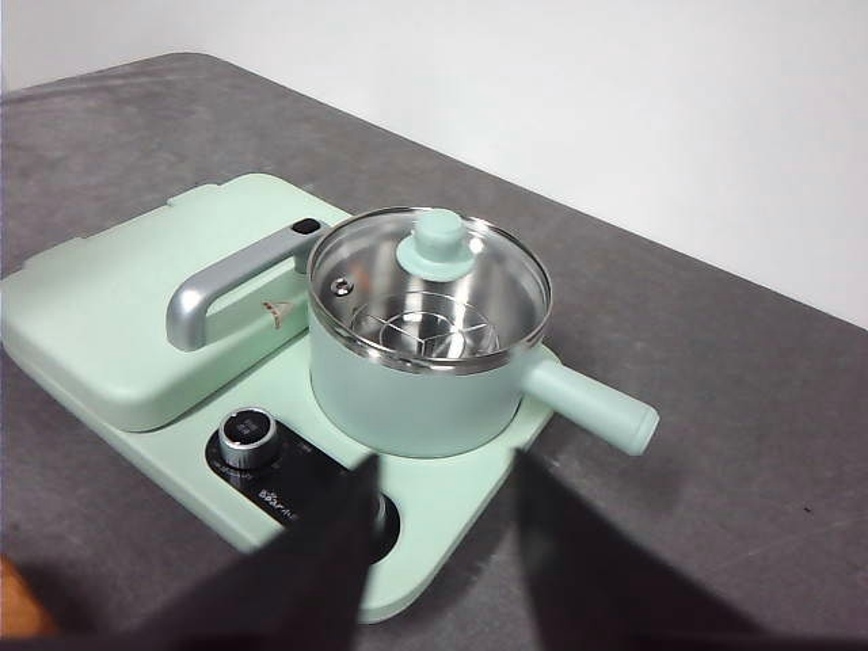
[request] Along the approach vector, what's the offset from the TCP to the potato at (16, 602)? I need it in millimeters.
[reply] 128 mm
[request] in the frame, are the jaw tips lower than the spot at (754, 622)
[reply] No
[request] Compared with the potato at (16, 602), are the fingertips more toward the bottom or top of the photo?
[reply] Top
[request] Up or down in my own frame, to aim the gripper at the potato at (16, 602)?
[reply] Down
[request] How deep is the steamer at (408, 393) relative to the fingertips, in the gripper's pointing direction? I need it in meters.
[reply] 0.207 m
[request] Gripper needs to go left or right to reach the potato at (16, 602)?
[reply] Left
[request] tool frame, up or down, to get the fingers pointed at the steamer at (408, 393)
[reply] Down
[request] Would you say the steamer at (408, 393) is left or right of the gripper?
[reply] Left
